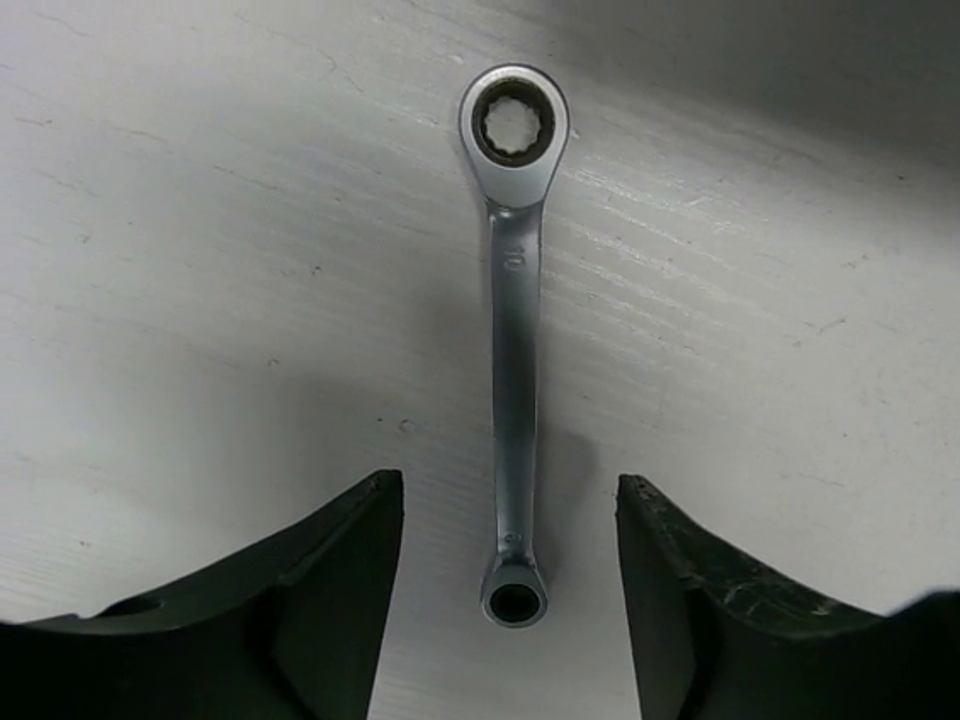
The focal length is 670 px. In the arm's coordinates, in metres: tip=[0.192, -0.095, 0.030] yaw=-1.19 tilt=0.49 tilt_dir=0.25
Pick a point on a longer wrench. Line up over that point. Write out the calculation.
Longer wrench: at (515, 177)
Going straight down, the gripper lands at: (505, 456)
Offset right in the image ≈ 0.004 m
Offset up in the image ≈ 0.065 m
Image right, in the arm's axes = (cos(yaw), sin(yaw)) = (cos(-1.19), sin(-1.19)) = (0.372, -0.928)
Image up, in the arm's axes = (-sin(yaw), cos(yaw)) = (0.928, 0.372)
Move = offset right * image right + offset up * image up = 0.004 * (0.372, -0.928) + 0.065 * (0.928, 0.372) = (0.062, 0.020) m
New position = tip + move = (0.192, -0.095) + (0.062, 0.020) = (0.254, -0.075) m
Length of the move = sqrt(0.062^2 + 0.020^2) = 0.065 m
Lined up before moving (within 0.02 m)? 0.065 >= 0.02, so no
